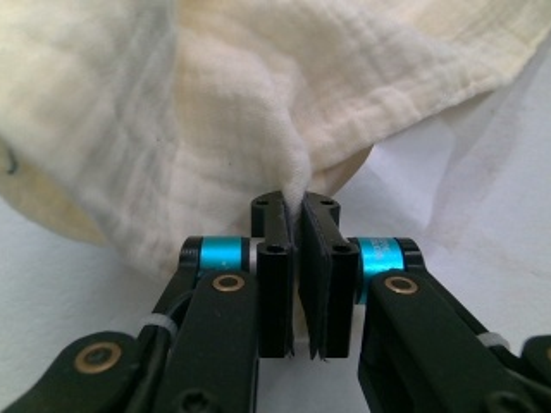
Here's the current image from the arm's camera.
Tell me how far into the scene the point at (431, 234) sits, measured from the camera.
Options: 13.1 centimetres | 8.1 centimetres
13.1 centimetres
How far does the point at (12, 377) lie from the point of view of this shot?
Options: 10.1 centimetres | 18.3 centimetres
10.1 centimetres
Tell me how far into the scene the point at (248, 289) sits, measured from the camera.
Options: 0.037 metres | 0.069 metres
0.069 metres
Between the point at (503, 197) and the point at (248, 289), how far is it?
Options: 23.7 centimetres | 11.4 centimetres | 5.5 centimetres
11.4 centimetres
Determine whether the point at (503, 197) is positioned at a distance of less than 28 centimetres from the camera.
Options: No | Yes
Yes
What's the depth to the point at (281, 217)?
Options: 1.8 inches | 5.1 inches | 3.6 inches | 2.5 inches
3.6 inches
